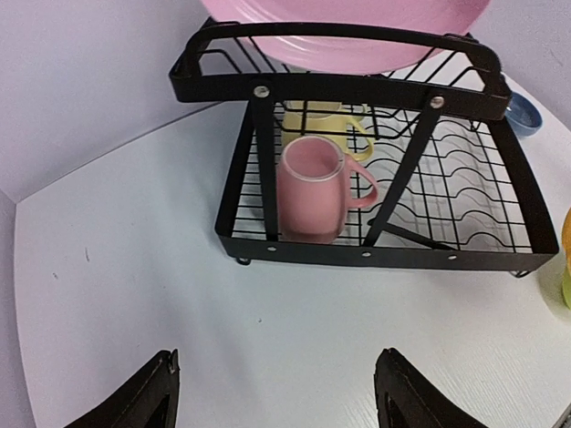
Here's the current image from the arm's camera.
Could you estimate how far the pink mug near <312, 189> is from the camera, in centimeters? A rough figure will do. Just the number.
27

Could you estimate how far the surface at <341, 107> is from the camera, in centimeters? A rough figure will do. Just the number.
32

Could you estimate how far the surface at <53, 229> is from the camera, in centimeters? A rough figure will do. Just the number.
40

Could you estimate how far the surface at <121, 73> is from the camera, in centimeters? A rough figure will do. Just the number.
41

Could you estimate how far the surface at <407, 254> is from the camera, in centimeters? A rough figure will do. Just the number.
30

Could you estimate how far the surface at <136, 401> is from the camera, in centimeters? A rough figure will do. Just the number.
6

